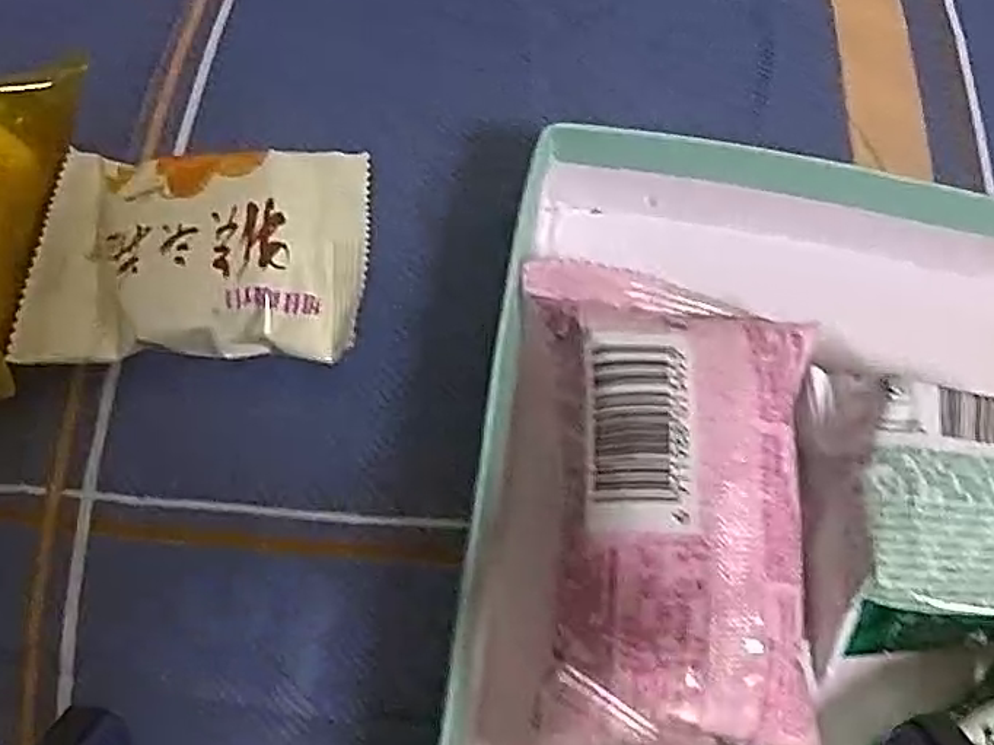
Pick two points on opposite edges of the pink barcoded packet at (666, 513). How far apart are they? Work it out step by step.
Actual span ≈ 4.6 cm
Edge pixels: (565, 516), (801, 511)
Span in the image = √((801 - 565)² + (516 - 511)²) = 236 px
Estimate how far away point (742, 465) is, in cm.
16.6
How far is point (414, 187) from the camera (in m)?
0.230
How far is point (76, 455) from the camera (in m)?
0.206
